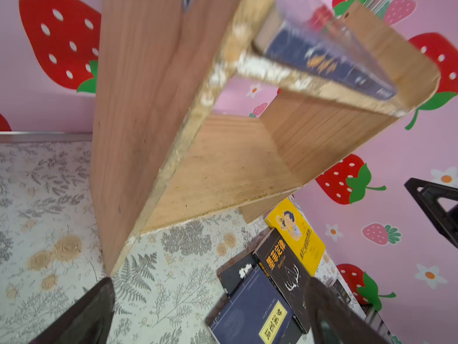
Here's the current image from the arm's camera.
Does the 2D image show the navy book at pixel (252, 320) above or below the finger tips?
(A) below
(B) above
(A)
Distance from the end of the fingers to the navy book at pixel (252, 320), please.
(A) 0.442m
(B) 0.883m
(A)
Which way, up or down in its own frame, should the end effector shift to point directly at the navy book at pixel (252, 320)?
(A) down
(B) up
(A)
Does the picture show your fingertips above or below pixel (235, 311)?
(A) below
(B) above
(B)
